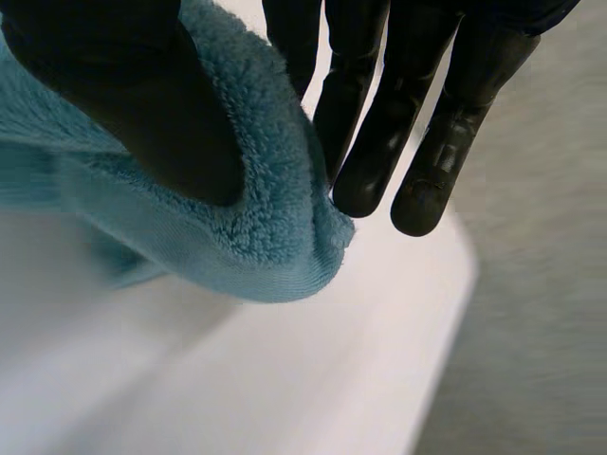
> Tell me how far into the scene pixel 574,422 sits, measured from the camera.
approximately 678 millimetres
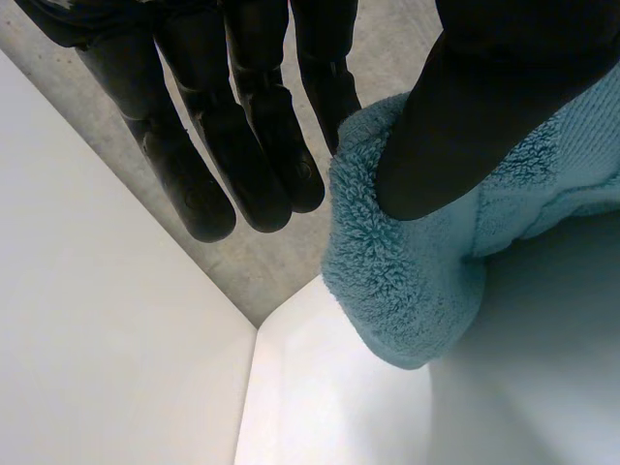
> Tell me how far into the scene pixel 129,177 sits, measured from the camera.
approximately 653 millimetres
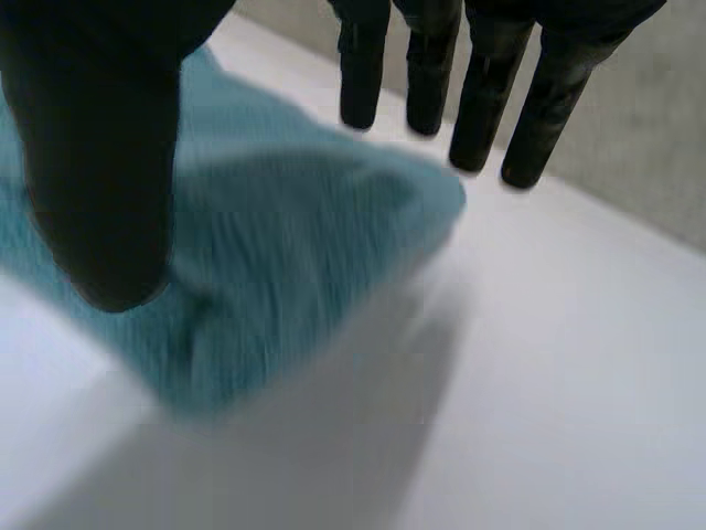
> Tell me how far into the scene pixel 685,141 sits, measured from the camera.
approximately 525 millimetres
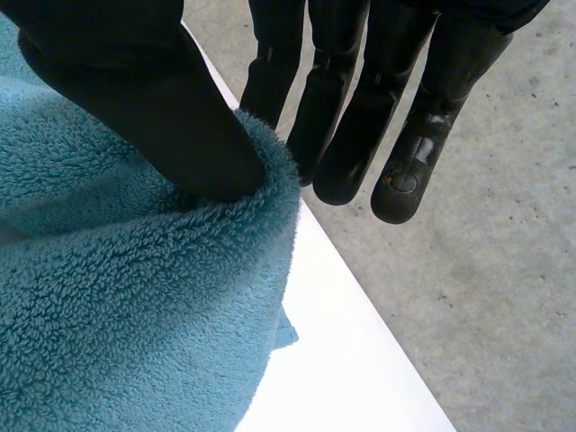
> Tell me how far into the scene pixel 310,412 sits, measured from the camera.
approximately 373 millimetres
